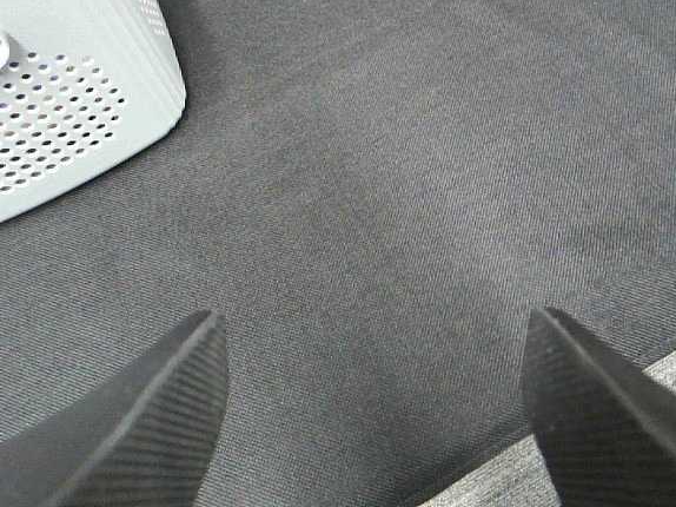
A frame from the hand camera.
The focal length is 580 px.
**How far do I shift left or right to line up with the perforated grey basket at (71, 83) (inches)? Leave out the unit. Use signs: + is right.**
-6.8

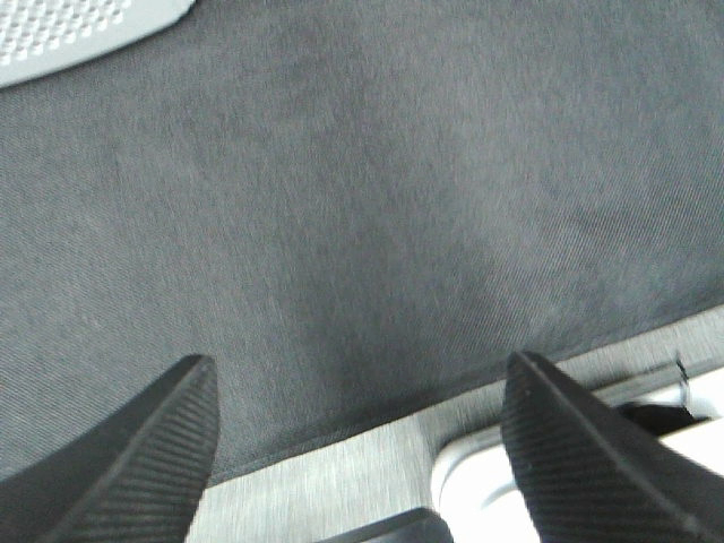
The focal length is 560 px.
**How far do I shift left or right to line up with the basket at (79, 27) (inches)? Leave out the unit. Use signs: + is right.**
-6.5

